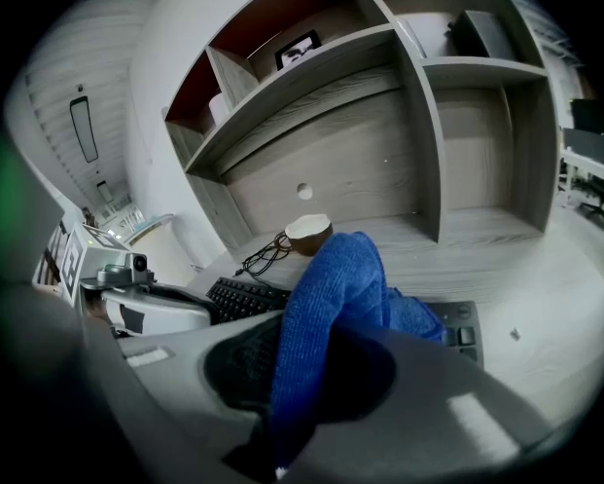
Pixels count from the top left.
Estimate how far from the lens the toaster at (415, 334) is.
There isn't a toaster in this view.
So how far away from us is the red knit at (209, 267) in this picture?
I can't answer that: there isn't a red knit in the photo.
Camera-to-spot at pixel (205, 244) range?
The camera's distance to the spot at pixel (205, 244) comes out to 44 inches.
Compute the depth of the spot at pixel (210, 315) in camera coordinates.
The camera is separated from the spot at pixel (210, 315) by 4 inches.
